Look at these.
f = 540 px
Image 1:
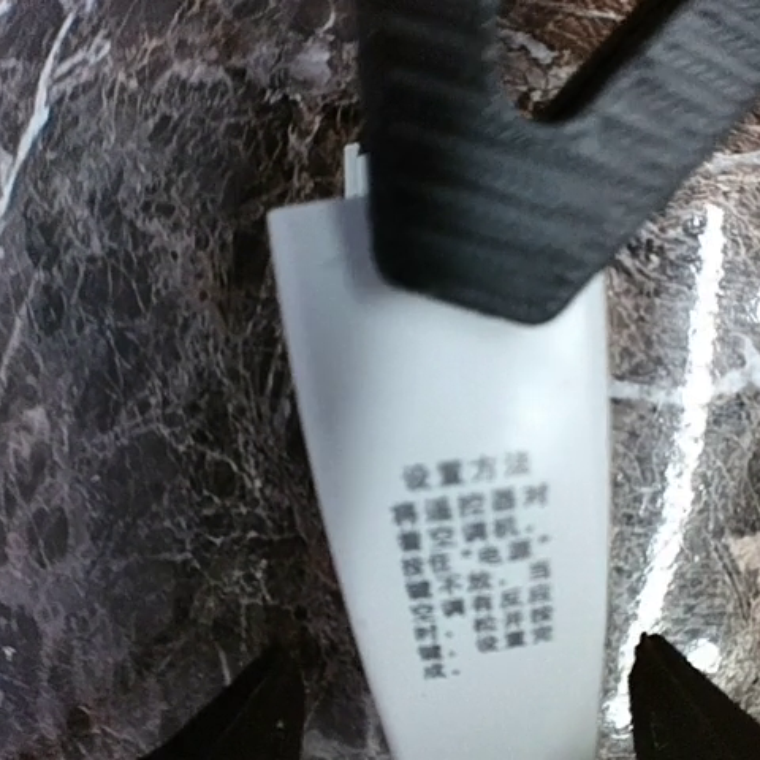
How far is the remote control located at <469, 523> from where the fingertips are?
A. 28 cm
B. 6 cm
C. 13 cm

B

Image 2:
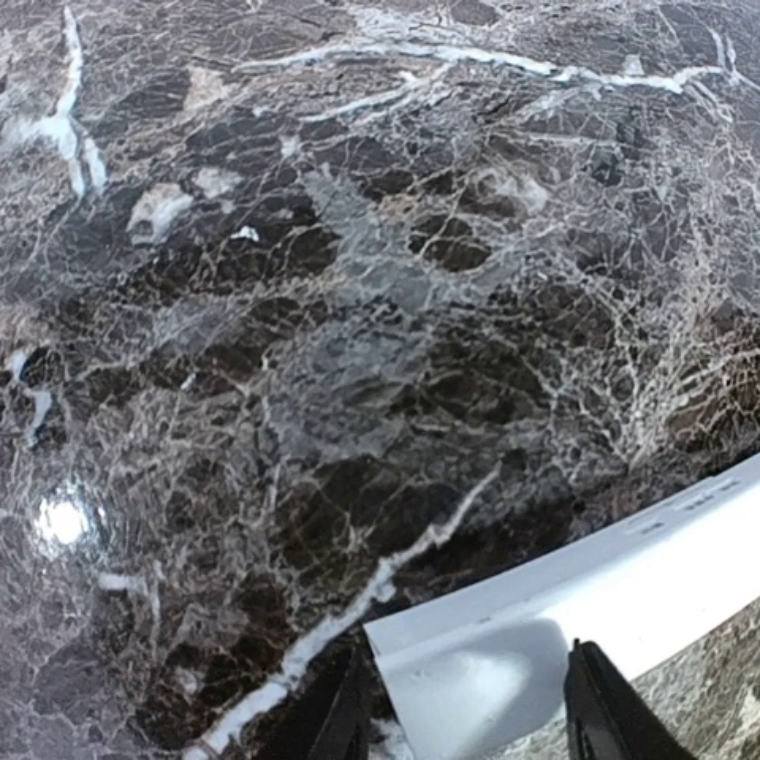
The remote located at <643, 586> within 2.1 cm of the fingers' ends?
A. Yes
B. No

B

